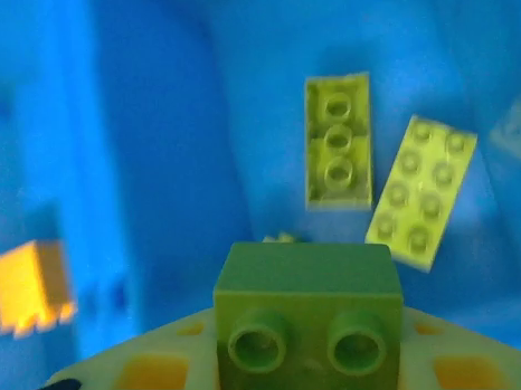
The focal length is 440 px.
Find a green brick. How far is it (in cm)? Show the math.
Location: (308, 313)
Edge pixels: (218, 338), (399, 338)
Size in pixels = 399 − 218 = 181 px
Actual size ≈ 3.0 cm
Depth = focal length × actual size / size in pixels = 440 × 3.0 / 181 = 7.3 cm
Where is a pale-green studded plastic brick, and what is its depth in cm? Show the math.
Location: (411, 212)
Edge pixels: (388, 179), (453, 203)
Size in pixels = √((453 − 388)² + (203 − 179)²) = 69 px
Actual size ≈ 3.1 cm
Depth = focal length × actual size / size in pixels = 440 × 3.1 / 69 = 19.8 cm
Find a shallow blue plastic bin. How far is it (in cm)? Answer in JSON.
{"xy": [136, 39], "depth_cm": 18.0}
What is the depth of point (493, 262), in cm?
20.8
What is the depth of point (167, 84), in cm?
19.4
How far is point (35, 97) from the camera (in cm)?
29.2
